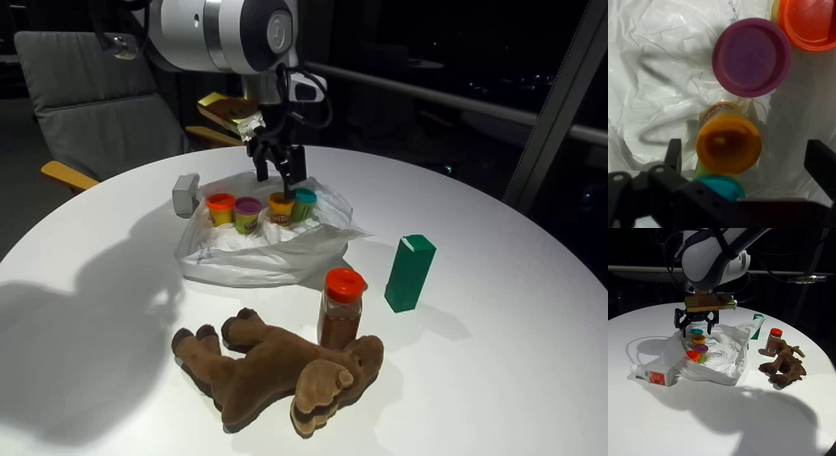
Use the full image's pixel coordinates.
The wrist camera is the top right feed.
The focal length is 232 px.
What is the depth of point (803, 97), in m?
0.210
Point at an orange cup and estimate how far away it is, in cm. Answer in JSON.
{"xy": [729, 142], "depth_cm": 18.2}
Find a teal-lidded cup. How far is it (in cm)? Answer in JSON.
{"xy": [719, 185], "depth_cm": 18.4}
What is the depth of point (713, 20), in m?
0.188
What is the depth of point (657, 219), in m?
0.113
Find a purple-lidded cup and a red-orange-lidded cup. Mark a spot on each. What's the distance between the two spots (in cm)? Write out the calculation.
Purple-lidded cup: at (752, 57), depth ≈ 15.4 cm
Red-orange-lidded cup: at (819, 25), depth ≈ 14.7 cm
Offset across the image ≈ 4.5 cm
Depth offset = 15.4 - 14.7 = 0.7 cm
Distance = √(offset across the image² + depth offset²) = √(4.5² + 0.7²) = 4.6 cm
